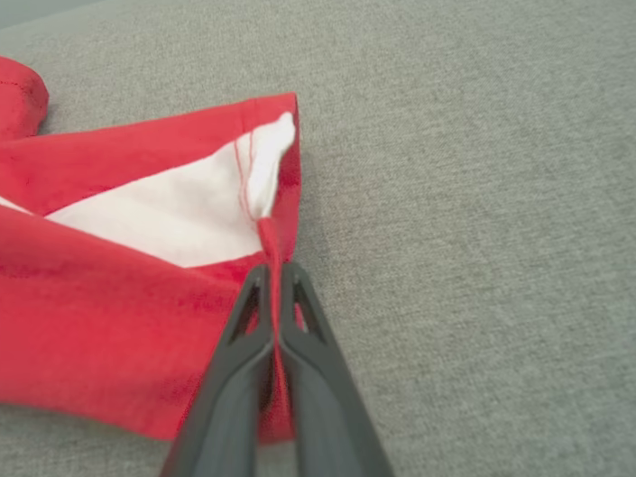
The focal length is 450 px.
Relative to the camera, point (x=283, y=66) sits at a depth of 21.1 cm.
Point (x=616, y=288) and point (x=535, y=376) are 3.7 cm apart.
The 3D distance between point (x=283, y=66) and point (x=206, y=50) comes to 5.0 cm.
Going straight from point (x=170, y=178) to point (x=610, y=389) covers 13.1 cm.
Measured from the camera, point (x=170, y=178) is 13.4 cm away.
Between point (x=18, y=45) and point (x=610, y=389), the object deeper in the scene is point (x=18, y=45).
